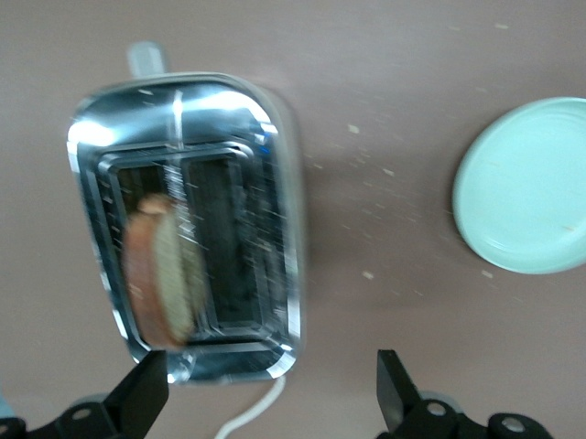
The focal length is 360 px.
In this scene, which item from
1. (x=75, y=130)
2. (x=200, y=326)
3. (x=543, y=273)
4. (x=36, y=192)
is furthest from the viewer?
(x=36, y=192)

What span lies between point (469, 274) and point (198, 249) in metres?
0.351

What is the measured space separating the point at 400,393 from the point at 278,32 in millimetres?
373

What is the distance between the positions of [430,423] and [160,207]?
0.207 meters

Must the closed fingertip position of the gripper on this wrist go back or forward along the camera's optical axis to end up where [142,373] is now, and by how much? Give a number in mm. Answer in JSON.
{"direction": "back", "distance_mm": 36}

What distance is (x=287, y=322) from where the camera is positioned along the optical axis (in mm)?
282

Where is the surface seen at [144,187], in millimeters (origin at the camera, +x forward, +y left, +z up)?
(254, 109, 26)

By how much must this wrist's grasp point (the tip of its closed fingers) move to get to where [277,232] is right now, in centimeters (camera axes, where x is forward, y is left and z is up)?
(9.1, 0.3, 5.6)

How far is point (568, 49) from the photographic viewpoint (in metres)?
0.367

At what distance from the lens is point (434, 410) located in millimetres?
102

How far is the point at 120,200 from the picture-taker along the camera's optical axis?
0.253 metres

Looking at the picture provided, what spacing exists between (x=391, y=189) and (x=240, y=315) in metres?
0.241

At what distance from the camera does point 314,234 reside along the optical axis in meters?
0.445

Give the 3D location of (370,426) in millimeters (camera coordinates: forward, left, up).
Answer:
(537, -114, -310)

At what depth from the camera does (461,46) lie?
37.1 centimetres

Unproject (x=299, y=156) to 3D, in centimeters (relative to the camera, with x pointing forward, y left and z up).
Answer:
(41.6, -0.5, 7.8)

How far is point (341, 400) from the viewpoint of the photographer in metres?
0.525

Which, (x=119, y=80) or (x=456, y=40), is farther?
(x=119, y=80)

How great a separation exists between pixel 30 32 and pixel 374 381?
2.006 feet

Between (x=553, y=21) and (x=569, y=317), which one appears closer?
(x=553, y=21)

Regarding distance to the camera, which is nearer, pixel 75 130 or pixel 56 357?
pixel 75 130

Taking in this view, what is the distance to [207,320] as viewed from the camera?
282 mm

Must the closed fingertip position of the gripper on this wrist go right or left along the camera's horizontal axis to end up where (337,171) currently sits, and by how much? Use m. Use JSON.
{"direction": "right", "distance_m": 0.059}

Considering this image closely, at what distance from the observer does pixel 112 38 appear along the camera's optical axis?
15.22 inches

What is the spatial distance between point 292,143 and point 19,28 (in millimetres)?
325

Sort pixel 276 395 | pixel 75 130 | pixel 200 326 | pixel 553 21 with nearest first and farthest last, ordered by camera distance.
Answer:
pixel 75 130 → pixel 200 326 → pixel 553 21 → pixel 276 395

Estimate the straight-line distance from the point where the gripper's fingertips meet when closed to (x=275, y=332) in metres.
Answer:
0.123
